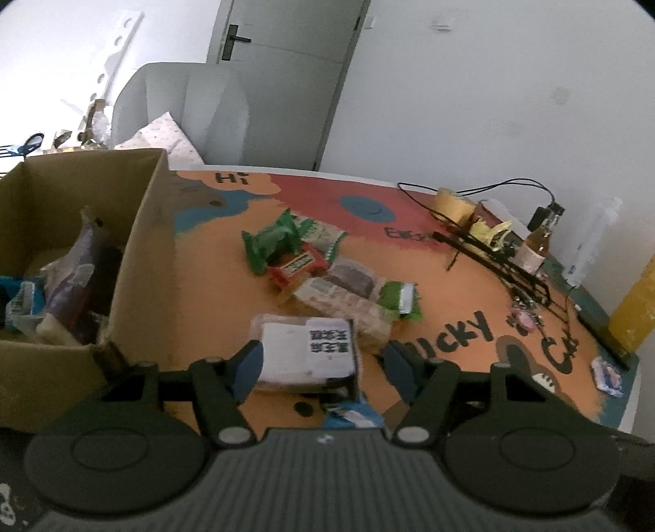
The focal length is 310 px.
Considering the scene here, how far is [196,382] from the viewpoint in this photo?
8.2cm

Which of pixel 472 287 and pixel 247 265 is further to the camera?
pixel 472 287

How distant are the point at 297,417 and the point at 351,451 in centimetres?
14.5

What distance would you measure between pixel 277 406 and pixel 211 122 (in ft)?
3.202

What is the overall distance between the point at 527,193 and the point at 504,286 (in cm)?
52.9

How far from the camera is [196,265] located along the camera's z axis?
274 millimetres

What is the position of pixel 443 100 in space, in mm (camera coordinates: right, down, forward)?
(475, -689, 1001)

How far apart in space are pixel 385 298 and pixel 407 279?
0.075 meters

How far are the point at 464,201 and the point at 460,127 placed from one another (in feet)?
2.066

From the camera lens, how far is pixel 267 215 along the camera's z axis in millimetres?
380

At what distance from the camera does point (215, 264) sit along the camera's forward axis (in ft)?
0.927

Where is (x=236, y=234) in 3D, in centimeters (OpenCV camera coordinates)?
(-9.8, -4.3, 32.9)

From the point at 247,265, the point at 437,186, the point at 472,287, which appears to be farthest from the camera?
the point at 437,186

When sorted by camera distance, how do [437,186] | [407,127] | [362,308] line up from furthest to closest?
[407,127] > [437,186] > [362,308]

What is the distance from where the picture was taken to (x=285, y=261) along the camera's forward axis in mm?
286

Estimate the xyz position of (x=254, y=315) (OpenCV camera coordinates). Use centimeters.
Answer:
(-5.7, 3.5, 24.6)

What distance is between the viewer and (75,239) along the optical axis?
0.221m

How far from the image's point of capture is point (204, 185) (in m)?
0.406

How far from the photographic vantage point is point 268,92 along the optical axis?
1.626 m

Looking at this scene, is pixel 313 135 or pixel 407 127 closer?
pixel 407 127

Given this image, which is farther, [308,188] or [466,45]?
[466,45]

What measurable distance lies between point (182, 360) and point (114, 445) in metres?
0.159

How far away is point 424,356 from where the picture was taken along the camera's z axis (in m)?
0.258
